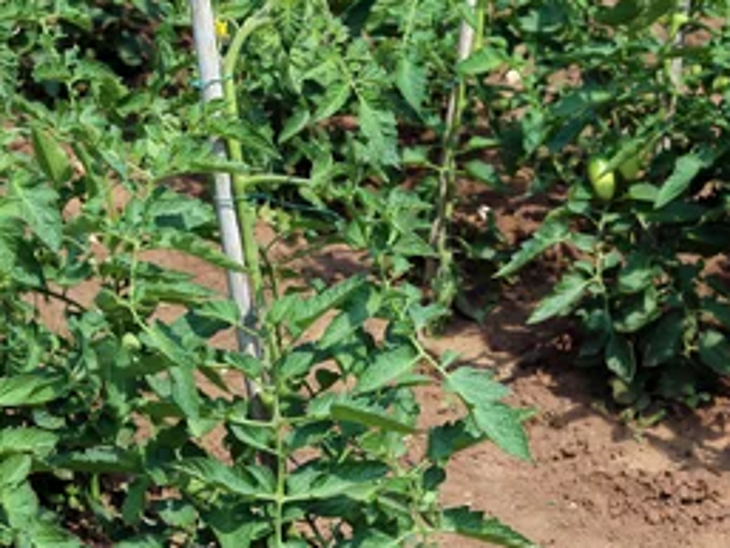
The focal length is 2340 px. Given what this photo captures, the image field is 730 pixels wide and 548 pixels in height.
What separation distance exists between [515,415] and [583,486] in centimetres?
132

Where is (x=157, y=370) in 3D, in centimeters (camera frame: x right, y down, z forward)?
(-31, 15, 354)

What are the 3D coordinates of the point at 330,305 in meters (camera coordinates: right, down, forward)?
(-0.05, 0.05, 3.65)

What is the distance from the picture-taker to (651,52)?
16.0 feet

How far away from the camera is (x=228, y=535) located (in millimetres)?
3548

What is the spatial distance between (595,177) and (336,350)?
1.45 metres

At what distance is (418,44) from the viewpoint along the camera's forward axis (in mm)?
5050

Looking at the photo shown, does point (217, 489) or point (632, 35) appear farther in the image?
point (632, 35)

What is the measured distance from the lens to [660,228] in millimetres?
5060

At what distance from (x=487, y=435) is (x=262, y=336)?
0.41 meters

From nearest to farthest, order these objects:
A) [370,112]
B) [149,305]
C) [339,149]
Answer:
[149,305] → [370,112] → [339,149]

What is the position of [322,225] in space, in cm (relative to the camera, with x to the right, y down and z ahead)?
(-7, -8, 396)

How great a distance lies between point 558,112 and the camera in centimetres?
506

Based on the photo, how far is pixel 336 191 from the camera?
4.04 m

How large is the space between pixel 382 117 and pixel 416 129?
145 centimetres

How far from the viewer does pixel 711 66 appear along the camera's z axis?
4.89 m

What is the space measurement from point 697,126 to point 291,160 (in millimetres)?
1088

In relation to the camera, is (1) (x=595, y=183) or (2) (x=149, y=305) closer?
(2) (x=149, y=305)

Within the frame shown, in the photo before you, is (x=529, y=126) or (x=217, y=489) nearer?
(x=217, y=489)

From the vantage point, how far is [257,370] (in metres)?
3.67

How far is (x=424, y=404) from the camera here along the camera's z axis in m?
5.05

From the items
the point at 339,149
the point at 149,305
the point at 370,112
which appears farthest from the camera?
the point at 339,149

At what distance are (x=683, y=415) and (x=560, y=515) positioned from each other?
468mm
